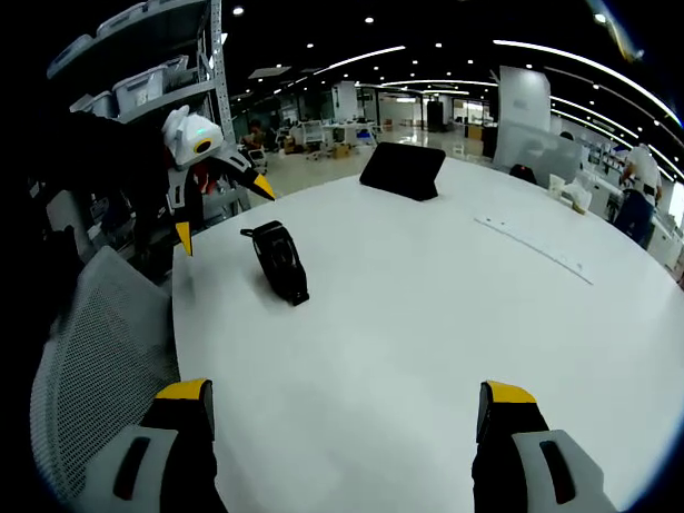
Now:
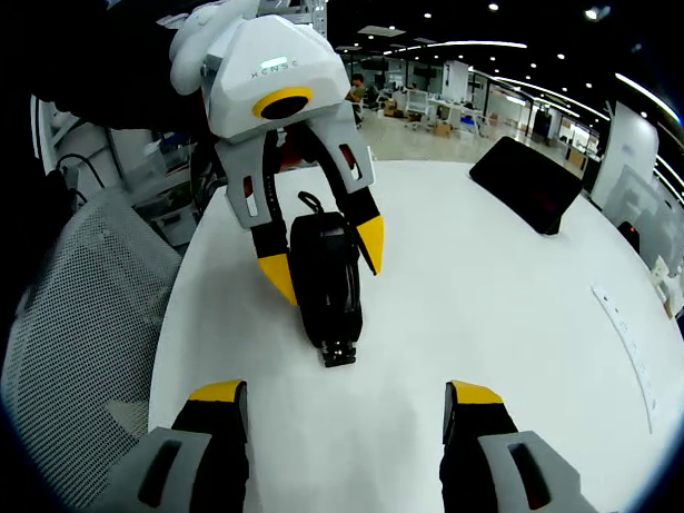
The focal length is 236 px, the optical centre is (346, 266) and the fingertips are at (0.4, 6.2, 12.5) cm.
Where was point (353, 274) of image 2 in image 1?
[291, 245]
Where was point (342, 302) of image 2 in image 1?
[289, 261]
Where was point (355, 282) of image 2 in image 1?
[294, 249]
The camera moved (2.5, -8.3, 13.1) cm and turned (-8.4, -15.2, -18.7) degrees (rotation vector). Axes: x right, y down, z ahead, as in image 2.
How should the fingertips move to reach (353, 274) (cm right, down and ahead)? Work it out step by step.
Same point in image 1: (291, 245)
Lens distortion: small
With the camera's turn undone = (291, 245) rotated by (8.4, 15.2, 18.7) degrees = (368, 204)
Shift in y = 204 - 274 = -70 px
Pixels from centre = 204 - 266 = -62 px
Depth = (focal length * move down - pixels from centre * move ahead) / shift = (236 * (-8.3) - (-62) * 13.1) / (-70) = (-1958.8 - (-812.2)) / (-70) = -1146.6 / (-70) = 16.4 cm
Right of the camera = (x - centre x) * depth / focal length = (353 - 346) * 16.4 / 236 = 0.5 cm
Down from the camera = (y - centre y) * depth / focal length = (274 - 266) * 16.4 / 236 = 0.6 cm
Offset = (right, down, depth) - fingertips = (0.5, 0.6, 16.4) - (0.4, 6.2, 12.5) = (0.1, -5.6, 3.9) cm
Would the fingertips close on that exact spot? no
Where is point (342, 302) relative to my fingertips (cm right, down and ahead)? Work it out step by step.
Same point in image 1: (289, 261)
Lens distortion: small
With the camera's turn undone = (289, 261) rotated by (8.4, 15.2, 18.7) degrees = (361, 219)
Shift in y = 219 - 302 = -83 px
Pixels from centre = 219 - 266 = -47 px
Depth = (focal length * move down - pixels from centre * move ahead) / shift = (236 * (-8.3) - (-47) * 13.1) / (-83) = (-1958.8 - (-615.7)) / (-83) = -1343.1 / (-83) = 16.2 cm
Right of the camera = (x - centre x) * depth / focal length = (342 - 346) * 16.2 / 236 = -0.3 cm
Down from the camera = (y - centre y) * depth / focal length = (302 - 266) * 16.2 / 236 = 2.5 cm
Offset = (right, down, depth) - fingertips = (-0.3, 2.5, 16.2) - (0.4, 6.2, 12.5) = (-0.7, -3.7, 3.7) cm
Would the fingertips close on that exact spot? no
